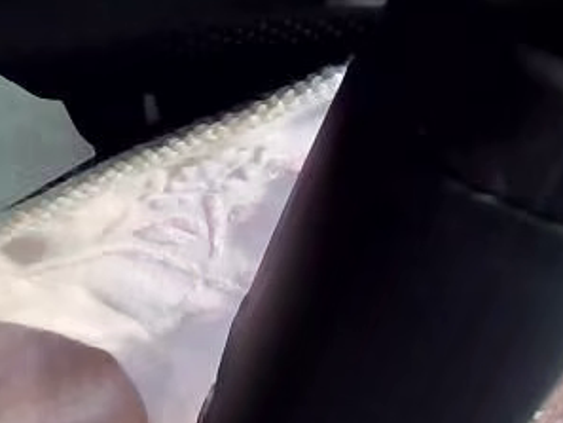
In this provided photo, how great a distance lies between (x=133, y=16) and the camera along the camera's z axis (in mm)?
62

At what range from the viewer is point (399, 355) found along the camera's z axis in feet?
0.178

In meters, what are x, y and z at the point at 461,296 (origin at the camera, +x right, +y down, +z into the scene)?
(0.016, 0.008, 0.050)

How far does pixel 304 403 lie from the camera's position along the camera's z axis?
0.196ft

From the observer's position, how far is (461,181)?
0.047 m

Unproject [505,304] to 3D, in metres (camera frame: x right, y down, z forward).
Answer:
(0.020, 0.008, 0.051)

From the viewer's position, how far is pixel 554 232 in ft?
0.155

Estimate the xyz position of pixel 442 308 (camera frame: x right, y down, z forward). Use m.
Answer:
(0.014, 0.009, 0.051)

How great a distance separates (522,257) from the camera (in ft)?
0.158

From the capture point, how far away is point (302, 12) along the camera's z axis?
6.2cm

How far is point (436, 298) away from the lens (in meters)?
0.051

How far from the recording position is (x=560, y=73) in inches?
1.65
